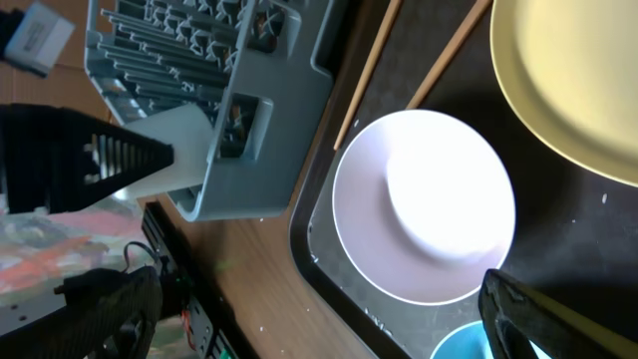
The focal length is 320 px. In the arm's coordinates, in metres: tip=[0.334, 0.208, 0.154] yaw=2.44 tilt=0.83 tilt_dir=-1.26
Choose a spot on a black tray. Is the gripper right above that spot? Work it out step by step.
Black tray: at (572, 257)
Going straight down, the gripper lands at: (482, 227)
Offset right in the image: about 0.047 m
Offset up in the image: about -0.012 m
Image right, in the arm's axes = (cos(yaw), sin(yaw)) = (cos(2.44), sin(2.44)) = (-0.764, 0.645)
Image up, in the arm's axes = (-sin(yaw), cos(yaw)) = (-0.645, -0.764)
Move = offset right * image right + offset up * image up = 0.047 * (-0.764, 0.645) + (-0.012) * (-0.645, -0.764) = (-0.028, 0.039) m
New position = tip + move = (0.334, 0.208) + (-0.028, 0.039) = (0.306, 0.247) m
Distance to move = sqrt((-0.028)^2 + 0.039^2) = 0.048 m
Lined up (within 0.02 m)? 0.048 >= 0.02, so no
